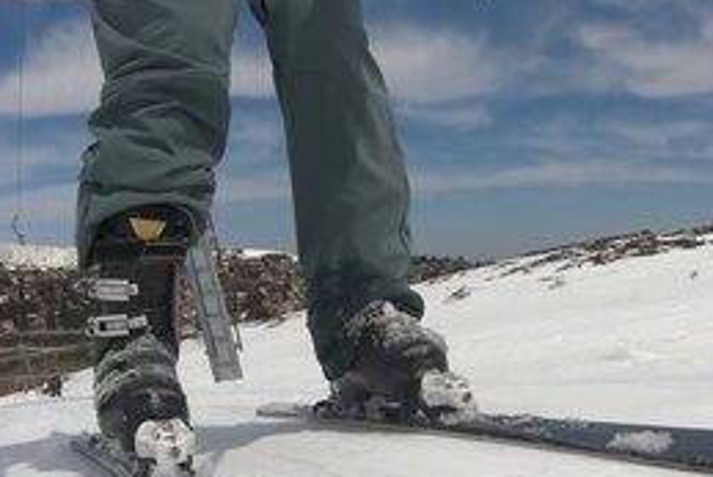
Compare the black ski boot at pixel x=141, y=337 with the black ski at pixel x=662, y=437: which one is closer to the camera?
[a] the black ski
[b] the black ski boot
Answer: [a] the black ski
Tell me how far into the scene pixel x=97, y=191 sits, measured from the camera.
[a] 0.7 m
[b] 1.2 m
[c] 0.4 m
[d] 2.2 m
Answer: [d] 2.2 m
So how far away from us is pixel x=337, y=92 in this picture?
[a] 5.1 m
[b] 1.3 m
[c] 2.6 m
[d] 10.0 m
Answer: [c] 2.6 m
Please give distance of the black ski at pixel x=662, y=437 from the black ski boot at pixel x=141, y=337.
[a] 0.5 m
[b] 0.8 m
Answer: [b] 0.8 m
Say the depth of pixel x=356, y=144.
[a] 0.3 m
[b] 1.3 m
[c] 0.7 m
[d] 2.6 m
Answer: [d] 2.6 m
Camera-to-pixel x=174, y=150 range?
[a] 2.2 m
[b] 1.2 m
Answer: [a] 2.2 m
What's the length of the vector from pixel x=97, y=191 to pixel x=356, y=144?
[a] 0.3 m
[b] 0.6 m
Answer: [b] 0.6 m
